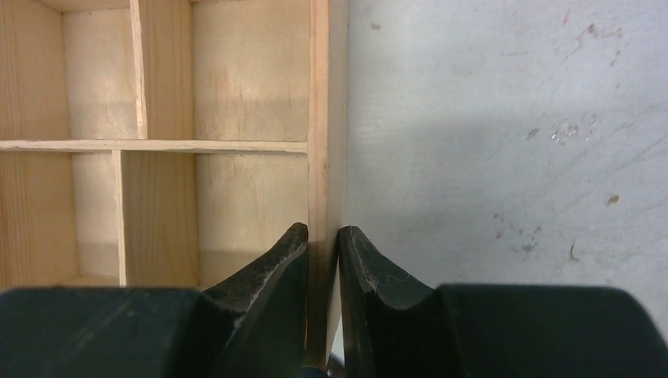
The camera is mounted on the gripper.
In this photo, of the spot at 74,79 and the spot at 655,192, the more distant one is the spot at 74,79.
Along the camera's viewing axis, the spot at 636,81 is 145 mm out.
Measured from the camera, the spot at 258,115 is 169 mm away.
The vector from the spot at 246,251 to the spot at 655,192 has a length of 191 mm.
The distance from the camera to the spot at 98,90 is 181 mm.
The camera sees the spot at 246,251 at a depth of 179 mm.
